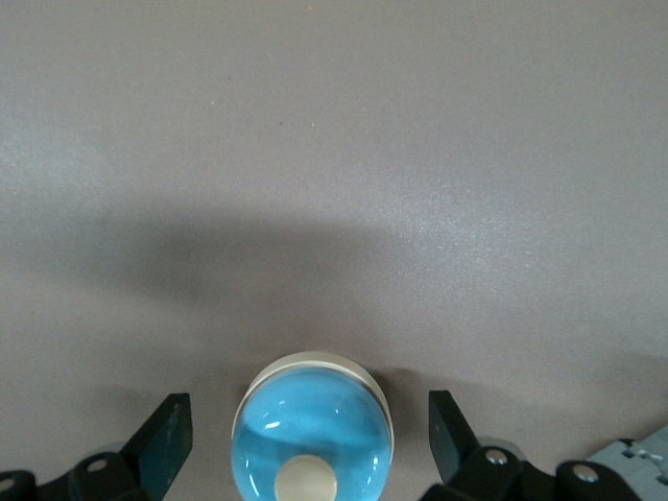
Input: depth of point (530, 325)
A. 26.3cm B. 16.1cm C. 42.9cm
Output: B
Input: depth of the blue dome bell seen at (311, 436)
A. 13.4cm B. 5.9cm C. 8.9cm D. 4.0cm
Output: A
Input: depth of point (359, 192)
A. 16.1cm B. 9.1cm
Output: A
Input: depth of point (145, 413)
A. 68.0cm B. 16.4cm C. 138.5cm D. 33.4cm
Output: B
